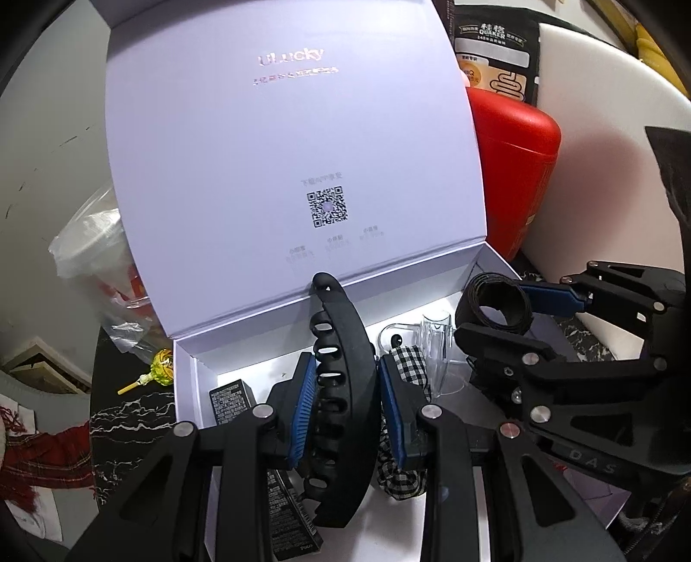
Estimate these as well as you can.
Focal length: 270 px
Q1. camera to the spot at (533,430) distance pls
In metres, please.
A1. 0.061

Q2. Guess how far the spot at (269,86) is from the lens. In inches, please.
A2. 3.9

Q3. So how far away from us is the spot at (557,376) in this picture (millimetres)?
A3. 69

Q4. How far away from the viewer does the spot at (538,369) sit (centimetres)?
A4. 7.8

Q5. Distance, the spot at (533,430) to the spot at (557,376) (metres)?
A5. 0.023

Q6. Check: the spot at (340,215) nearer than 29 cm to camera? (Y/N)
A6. Y

